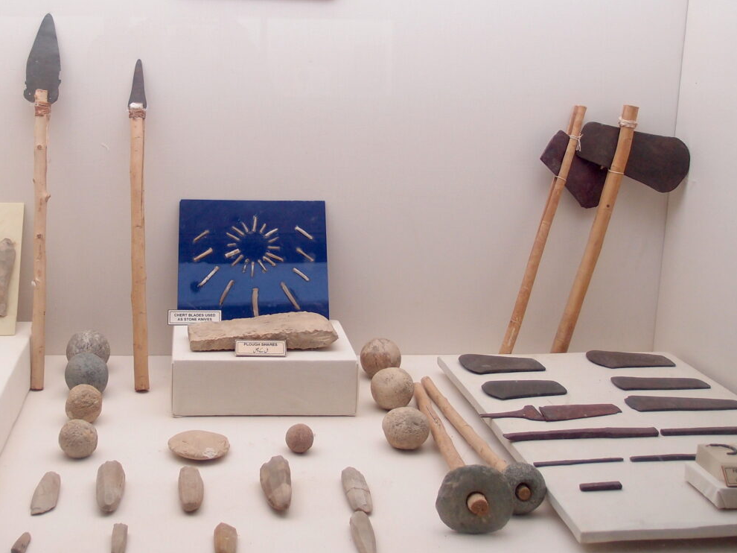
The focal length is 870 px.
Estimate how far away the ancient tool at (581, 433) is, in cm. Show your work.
Opposite edges: (503, 436), (659, 431)
Physical size across the line of sight ≈ 24.3 cm
Size in pixels = √((659 - 503)² + (436 - 431)²) = 156 px
Distance from the camera = focal length · physical size / size in pixels = 870 · 24.3 / 156 = 135.5 cm
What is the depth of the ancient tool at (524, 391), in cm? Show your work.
Opposite edges: (482, 390), (565, 388)
Physical size across the line of sight ≈ 12.8 cm
Size in pixels = √((565 - 482)² + (390 - 388)²) = 83 px
Distance from the camera = focal length · physical size / size in pixels = 870 · 12.8 / 83 = 134.2 cm
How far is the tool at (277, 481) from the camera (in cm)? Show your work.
Opposite edges: (274, 455), (279, 514)
Physical size across the line of sight ≈ 7.6 cm
Size in pixels = √((279 - 274)² + (514 - 455)²) = 59 px
Distance from the camera = focal length · physical size / size in pixels = 870 · 7.6 / 59 = 112.1 cm
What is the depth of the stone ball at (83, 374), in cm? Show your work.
Opposite edges: (64, 372), (108, 372)
Physical size across the line of sight ≈ 6.9 cm
Size in pixels = 108 - 64 = 44 px
Distance from the camera = focal length · physical size / size in pixels = 870 · 6.9 / 44 = 136.4 cm
